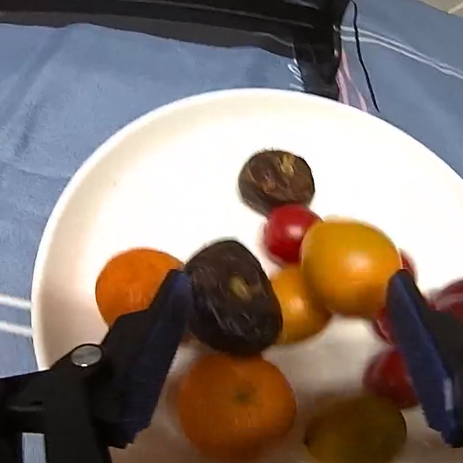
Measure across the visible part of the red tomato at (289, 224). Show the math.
Actual size: about 2.9 cm
Endpoints: (273, 257), (299, 205)
Size in the image = sqrt((299 - 273)^2 + (257 - 205)^2) = 58 px
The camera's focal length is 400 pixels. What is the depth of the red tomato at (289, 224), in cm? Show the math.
Depth = focal length * actual size / size in the image = 400 * 2.9 / 58 = 20.0 cm
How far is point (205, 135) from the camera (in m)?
0.225
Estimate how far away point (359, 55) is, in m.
0.379
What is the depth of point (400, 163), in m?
0.254
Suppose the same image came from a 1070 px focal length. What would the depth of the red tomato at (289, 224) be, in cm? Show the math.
Depth = focal length * actual size / size in the image = 1070 * 2.9 / 58 = 53.5 cm
